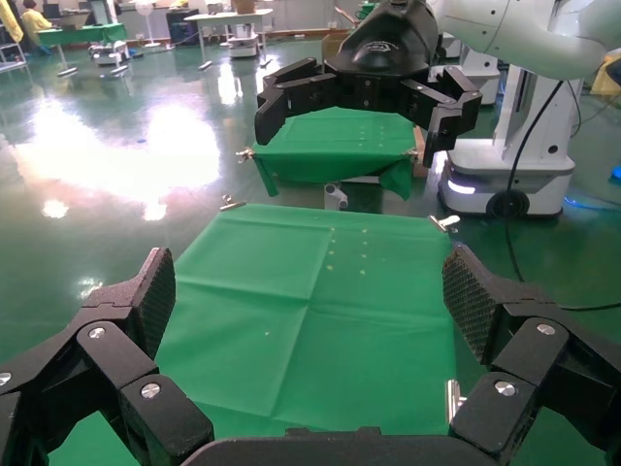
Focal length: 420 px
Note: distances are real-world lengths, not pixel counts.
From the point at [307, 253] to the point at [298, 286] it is 5in.
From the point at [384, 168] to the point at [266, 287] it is 35in.
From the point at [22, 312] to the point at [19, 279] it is 10in.
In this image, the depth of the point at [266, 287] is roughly 34in.
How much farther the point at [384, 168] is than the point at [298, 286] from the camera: 29in.
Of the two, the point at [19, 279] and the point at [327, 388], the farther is the point at [19, 279].
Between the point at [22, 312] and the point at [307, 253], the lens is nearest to the point at [307, 253].
